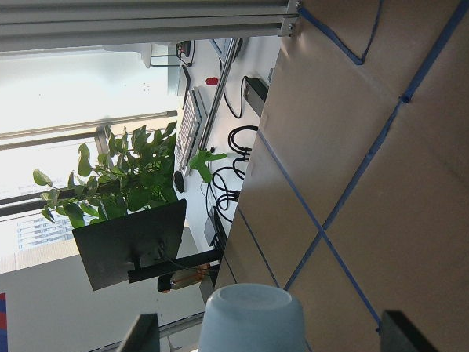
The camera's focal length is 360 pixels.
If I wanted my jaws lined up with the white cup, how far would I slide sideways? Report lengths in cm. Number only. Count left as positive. +0.6
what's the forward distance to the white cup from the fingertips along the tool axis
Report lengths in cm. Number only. 3.4
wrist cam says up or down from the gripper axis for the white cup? down
